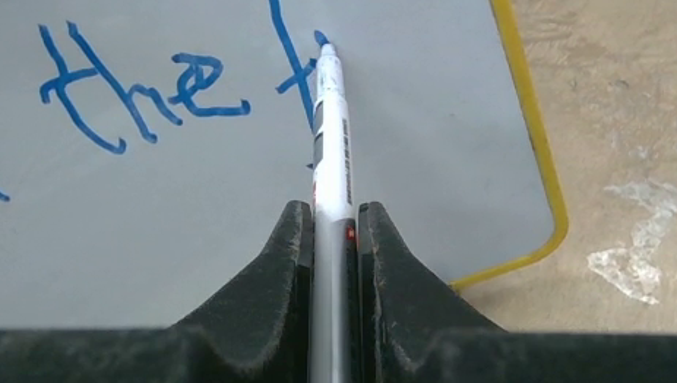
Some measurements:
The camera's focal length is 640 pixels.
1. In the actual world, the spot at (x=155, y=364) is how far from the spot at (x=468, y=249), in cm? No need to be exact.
23 cm.
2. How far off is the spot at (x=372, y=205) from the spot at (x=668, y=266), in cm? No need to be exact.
19 cm.
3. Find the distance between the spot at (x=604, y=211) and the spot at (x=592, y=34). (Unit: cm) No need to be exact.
11 cm.
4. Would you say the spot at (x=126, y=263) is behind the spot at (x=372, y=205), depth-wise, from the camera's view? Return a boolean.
True
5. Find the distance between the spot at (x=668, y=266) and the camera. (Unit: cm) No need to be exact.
27 cm.
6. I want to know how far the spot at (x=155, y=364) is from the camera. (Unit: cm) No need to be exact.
3 cm.
